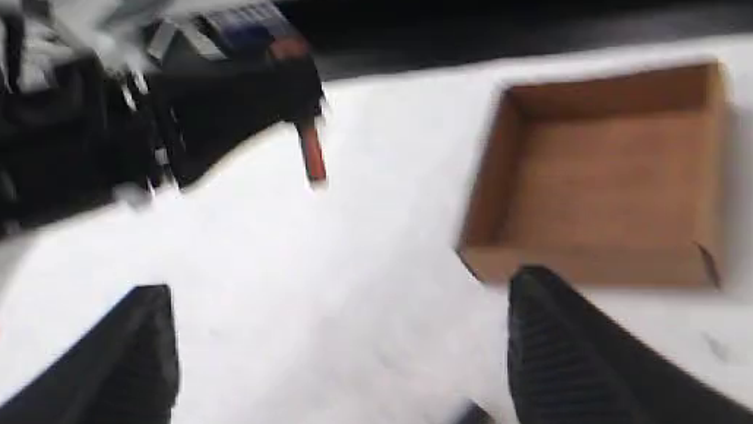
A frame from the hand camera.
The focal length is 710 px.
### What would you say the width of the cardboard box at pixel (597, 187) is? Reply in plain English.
Approximately 155mm.

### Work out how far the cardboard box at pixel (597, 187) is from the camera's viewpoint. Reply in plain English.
The cardboard box at pixel (597, 187) sits about 512mm away.

